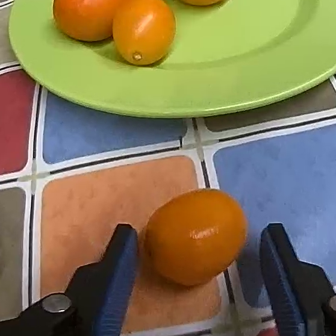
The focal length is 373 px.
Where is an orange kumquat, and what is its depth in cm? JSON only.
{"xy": [195, 236], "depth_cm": 10.9}
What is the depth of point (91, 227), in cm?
14.0
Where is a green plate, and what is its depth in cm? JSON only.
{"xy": [302, 8], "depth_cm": 20.1}
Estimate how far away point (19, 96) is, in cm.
18.3
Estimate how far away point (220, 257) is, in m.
0.11
